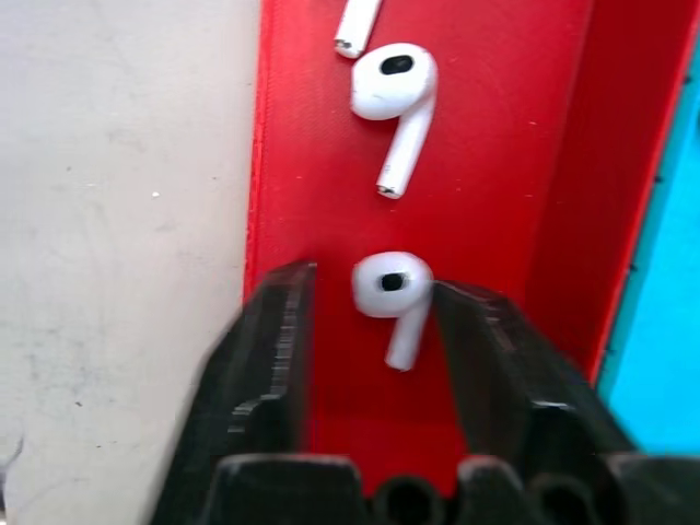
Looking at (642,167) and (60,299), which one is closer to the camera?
(642,167)

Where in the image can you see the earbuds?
(393, 301)

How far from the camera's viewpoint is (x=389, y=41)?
0.097m

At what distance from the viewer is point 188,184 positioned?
105 mm

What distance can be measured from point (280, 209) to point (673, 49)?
8.3 cm

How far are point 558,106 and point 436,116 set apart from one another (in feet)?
0.095

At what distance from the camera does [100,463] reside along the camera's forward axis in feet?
0.401

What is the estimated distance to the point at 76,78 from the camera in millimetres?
100

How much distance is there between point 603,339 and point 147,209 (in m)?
0.105

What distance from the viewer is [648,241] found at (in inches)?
3.72

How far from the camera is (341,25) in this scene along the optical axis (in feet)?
0.304

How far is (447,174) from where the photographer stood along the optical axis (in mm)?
103

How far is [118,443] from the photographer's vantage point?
0.397 ft

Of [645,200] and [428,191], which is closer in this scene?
[645,200]

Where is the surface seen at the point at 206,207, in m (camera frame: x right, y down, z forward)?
(-0.034, -0.014, 0.107)

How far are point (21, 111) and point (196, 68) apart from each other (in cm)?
4.2

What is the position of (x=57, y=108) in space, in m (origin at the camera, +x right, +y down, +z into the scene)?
(-0.067, -0.036, 0.101)
